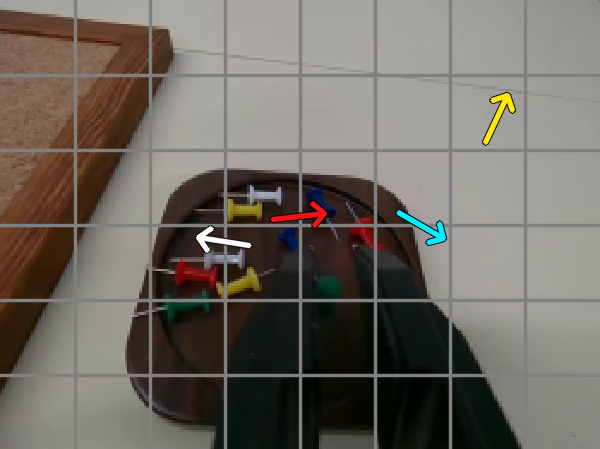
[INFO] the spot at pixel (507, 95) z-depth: 0.235m
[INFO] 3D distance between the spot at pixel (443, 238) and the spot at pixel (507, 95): 0.138m
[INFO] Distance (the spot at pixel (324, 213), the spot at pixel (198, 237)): 0.049m
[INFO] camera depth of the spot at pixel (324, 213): 0.146m
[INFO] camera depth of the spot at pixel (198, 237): 0.138m
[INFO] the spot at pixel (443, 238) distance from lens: 0.160m
